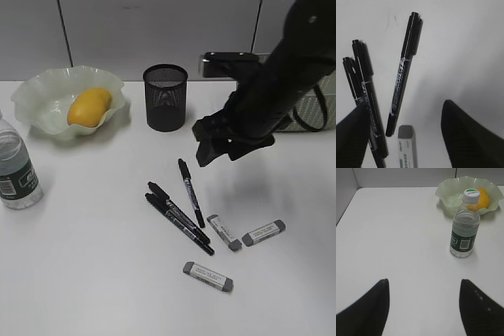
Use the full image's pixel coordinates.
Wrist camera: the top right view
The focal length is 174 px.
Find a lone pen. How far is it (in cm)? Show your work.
Position in the image: (402, 73)
Endpoints: (390, 136), (417, 13)
Apparent span = √((417 - 390)² + (136 - 13)²) = 126 px
Actual span ≈ 13.7 cm
Depth = focal length · actual span / apparent span = 174 · 13.7 / 126 = 18.9 cm
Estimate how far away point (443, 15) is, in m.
0.178
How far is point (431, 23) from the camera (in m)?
0.181
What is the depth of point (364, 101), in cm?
19.8
